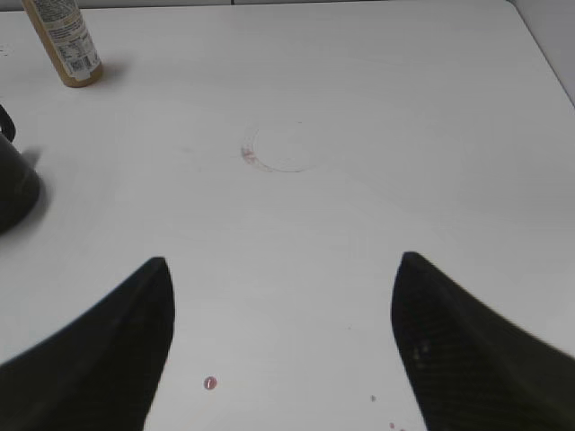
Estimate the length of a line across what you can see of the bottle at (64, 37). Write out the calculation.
True size: about 4.9 cm
Endpoints: (45, 47), (86, 26)
Apparent size = sqrt((86 - 45)^2 + (47 - 26)^2) = 46 px
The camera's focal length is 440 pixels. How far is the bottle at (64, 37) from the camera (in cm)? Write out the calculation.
Depth = focal length * true size / apparent size = 440 * 4.9 / 46 = 46.9 cm
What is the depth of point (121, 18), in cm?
62.0
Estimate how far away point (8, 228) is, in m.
0.395
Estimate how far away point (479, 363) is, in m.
0.075
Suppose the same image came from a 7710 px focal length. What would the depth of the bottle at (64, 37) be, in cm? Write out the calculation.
Depth = focal length * true size / apparent size = 7710 * 4.9 / 46 = 821.3 cm
